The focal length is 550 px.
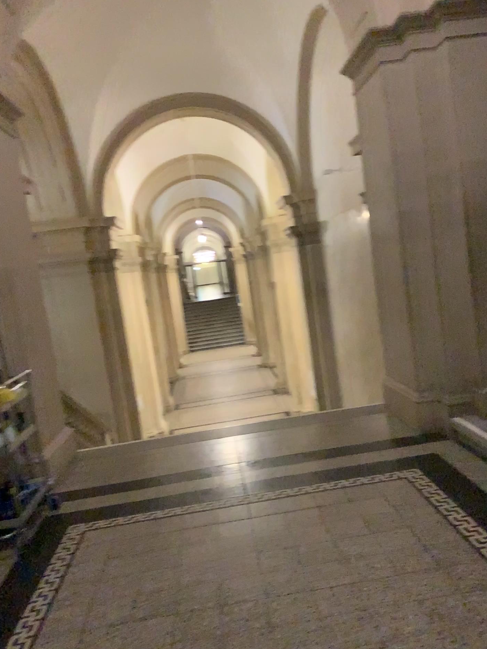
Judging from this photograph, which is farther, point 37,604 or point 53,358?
point 53,358

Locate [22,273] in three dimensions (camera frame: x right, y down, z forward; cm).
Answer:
(-167, -39, 415)

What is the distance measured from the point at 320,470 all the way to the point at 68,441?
6.97 ft

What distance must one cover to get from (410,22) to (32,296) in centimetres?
344

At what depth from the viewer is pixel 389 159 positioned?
4158mm

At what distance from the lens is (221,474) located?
3974mm

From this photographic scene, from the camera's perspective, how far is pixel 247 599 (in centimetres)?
245

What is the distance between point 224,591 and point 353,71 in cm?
387

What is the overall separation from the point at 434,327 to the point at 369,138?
1.57 metres

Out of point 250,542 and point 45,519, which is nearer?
point 250,542

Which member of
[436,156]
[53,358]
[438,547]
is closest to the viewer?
[438,547]

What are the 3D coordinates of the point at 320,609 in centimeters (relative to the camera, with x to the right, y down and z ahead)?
(32, 119, 230)

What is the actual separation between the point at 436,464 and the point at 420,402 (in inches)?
32.9

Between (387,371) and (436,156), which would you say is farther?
(387,371)

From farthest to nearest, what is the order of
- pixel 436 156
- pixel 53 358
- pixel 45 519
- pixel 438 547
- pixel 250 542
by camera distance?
1. pixel 53 358
2. pixel 436 156
3. pixel 45 519
4. pixel 250 542
5. pixel 438 547

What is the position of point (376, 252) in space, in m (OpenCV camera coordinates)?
(1.09, -0.59, 4.48)

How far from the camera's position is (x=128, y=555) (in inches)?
118

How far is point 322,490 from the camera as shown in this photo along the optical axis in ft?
11.4

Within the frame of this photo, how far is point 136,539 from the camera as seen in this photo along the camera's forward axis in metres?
3.16

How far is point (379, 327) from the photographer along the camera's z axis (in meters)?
4.77

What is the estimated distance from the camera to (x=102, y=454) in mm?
4819

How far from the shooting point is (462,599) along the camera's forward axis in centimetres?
225

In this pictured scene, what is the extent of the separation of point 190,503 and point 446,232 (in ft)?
8.48
